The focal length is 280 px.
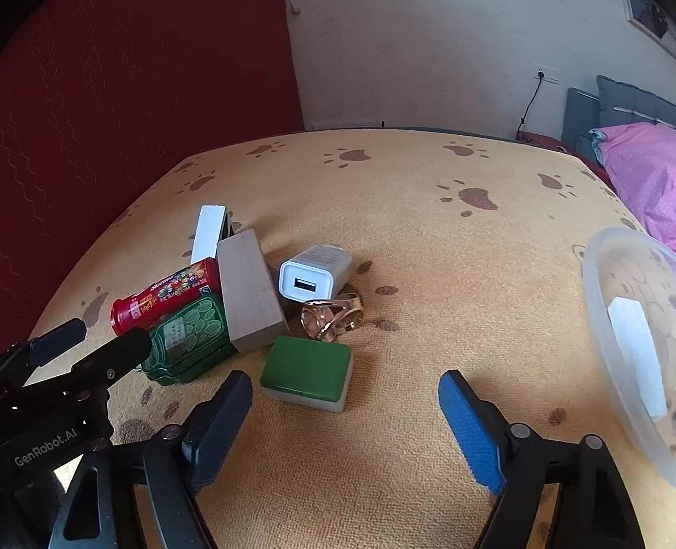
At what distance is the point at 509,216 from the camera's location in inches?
8.65

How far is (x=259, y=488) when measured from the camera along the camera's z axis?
99 millimetres

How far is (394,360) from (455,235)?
117mm

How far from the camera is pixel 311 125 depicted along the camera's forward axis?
4.864ft

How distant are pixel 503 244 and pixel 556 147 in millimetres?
1343

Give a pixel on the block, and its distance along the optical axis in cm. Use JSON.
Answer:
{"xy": [249, 290], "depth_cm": 15.2}

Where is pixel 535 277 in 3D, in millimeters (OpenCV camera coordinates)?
(141, 0, 167)

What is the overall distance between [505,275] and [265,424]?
0.576 feet

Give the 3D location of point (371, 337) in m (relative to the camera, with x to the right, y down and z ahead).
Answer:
(0.018, 0.035, 0.153)

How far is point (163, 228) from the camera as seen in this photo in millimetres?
284

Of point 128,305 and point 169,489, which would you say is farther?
point 128,305

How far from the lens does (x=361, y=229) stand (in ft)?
0.734

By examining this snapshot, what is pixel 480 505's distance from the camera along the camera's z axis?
0.264 feet

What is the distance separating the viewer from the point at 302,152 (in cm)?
37.3

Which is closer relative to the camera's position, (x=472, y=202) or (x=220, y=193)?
(x=472, y=202)

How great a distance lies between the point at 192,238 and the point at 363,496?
0.258 m

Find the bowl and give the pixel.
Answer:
(644,341)

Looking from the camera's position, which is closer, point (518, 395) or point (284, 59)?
point (518, 395)

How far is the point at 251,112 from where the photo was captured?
839 millimetres
